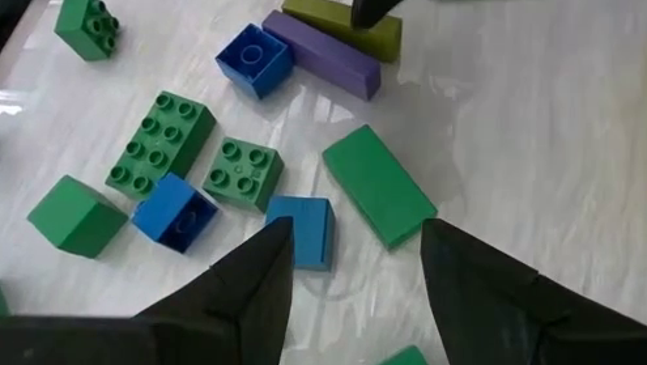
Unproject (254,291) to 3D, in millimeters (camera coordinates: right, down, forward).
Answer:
(-11, 18, 69)

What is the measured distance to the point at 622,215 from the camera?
0.677 feet

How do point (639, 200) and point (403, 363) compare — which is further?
point (639, 200)

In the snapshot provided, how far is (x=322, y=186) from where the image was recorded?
0.23m

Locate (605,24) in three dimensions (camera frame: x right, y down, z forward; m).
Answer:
(0.163, -0.091, 0.245)

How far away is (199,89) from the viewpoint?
265mm

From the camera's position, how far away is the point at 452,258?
3.39 inches

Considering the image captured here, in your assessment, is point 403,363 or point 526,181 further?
point 526,181

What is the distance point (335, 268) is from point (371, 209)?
35 mm

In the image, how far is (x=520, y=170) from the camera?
0.723 feet

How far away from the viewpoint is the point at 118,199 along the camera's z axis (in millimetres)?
244

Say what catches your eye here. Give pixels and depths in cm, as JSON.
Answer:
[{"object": "studded green brick", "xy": [164, 141], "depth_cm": 23.1}, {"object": "plain green brick", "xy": [378, 186], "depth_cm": 21.3}, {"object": "blue cube", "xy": [177, 209], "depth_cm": 20.2}]

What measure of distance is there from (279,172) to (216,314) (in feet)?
0.56

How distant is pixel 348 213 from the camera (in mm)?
224

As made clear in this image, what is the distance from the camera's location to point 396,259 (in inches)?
8.35

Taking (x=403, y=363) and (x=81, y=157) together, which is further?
(x=81, y=157)

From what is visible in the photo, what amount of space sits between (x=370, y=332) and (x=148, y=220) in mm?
119

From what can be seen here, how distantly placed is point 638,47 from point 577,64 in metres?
0.04
